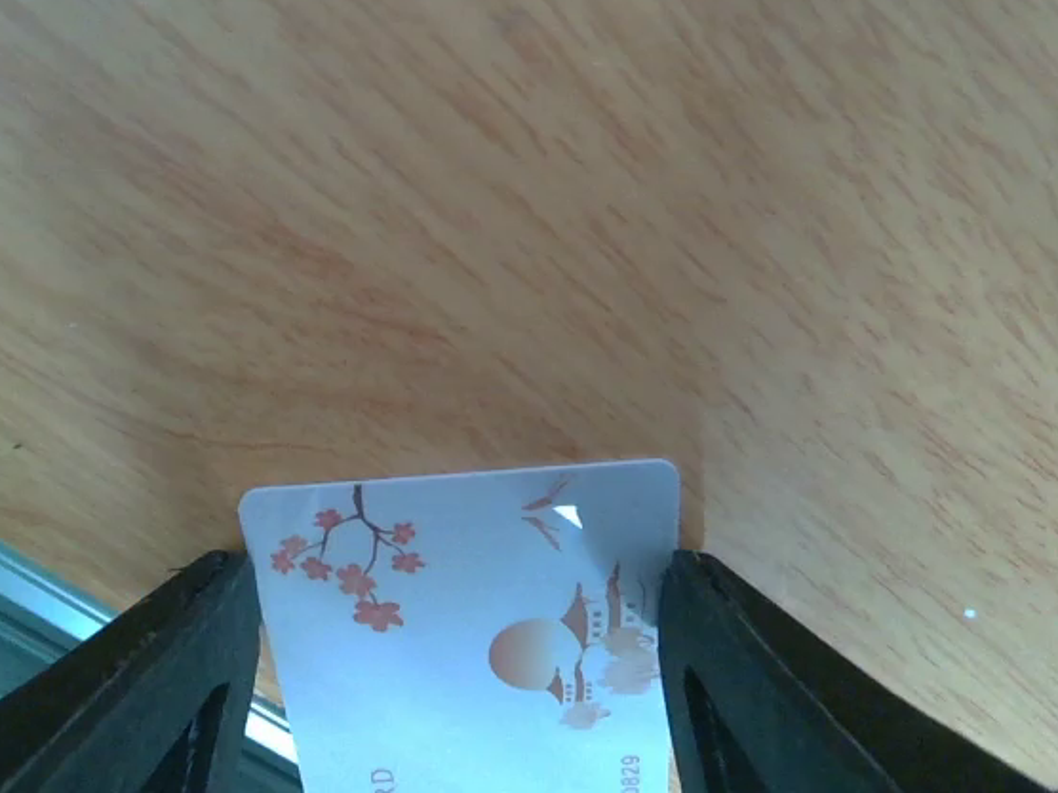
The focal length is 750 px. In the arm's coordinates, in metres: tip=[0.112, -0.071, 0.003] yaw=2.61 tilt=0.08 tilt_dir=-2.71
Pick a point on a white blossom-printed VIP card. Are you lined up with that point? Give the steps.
White blossom-printed VIP card: pixel (463, 620)
Spot straight below the gripper: (459, 594)
Offset right in the image: about 0.000 m
Offset up in the image: about -0.004 m
Image right, in the arm's axes = (cos(yaw), sin(yaw)) = (cos(2.61), sin(2.61)) = (-0.862, 0.507)
Image up, in the arm's axes = (-sin(yaw), cos(yaw)) = (-0.507, -0.862)
Move = offset right * image right + offset up * image up = 0.000 * (-0.862, 0.507) + (-0.004) * (-0.507, -0.862) = (0.002, 0.003) m
New position = tip + move = (0.112, -0.071) + (0.002, 0.003) = (0.114, -0.068) m
Length of the move = sqrt(0.002^2 + 0.003^2) = 0.004 m
Lined up (within 0.02 m)? 0.004 < 0.02, so yes
